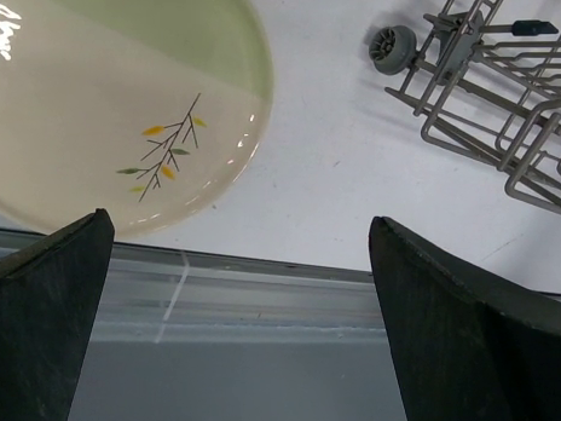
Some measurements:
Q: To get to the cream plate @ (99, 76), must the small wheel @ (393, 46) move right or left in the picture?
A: Left.
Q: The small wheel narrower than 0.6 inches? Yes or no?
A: No.
